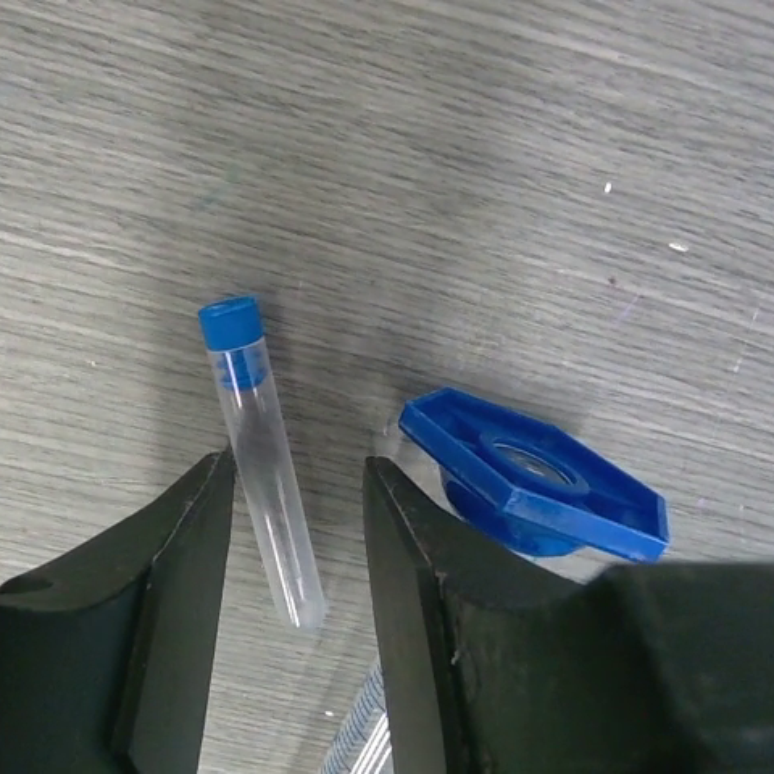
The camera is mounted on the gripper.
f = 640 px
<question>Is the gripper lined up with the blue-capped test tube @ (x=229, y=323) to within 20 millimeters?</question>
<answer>no</answer>
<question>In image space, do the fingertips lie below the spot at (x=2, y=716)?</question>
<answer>no</answer>
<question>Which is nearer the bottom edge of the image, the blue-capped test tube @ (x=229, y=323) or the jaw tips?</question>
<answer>the jaw tips</answer>
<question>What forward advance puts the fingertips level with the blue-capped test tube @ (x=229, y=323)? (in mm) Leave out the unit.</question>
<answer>16</answer>
